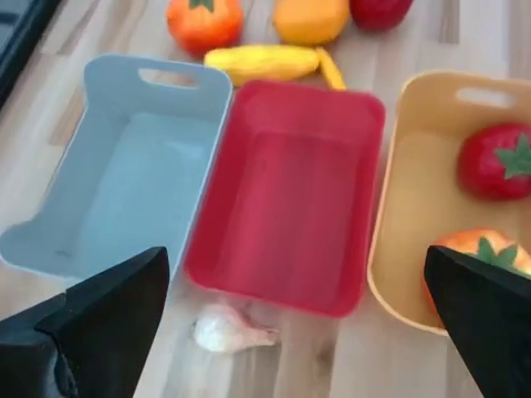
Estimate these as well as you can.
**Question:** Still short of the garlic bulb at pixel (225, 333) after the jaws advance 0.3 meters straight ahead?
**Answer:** No.

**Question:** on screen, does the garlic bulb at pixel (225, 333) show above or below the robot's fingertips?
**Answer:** Below.

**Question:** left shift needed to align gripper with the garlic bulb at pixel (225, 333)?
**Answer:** Yes.

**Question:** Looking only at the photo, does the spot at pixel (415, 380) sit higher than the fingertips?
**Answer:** No.

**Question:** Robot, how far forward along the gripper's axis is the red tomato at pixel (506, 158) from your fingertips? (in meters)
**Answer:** Approximately 0.171 meters.

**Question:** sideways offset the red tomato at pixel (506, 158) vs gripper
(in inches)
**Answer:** 6.9 inches right.

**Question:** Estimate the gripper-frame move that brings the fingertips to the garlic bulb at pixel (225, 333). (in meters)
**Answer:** 0.040 meters left / 0.127 meters down / 0.121 meters forward.

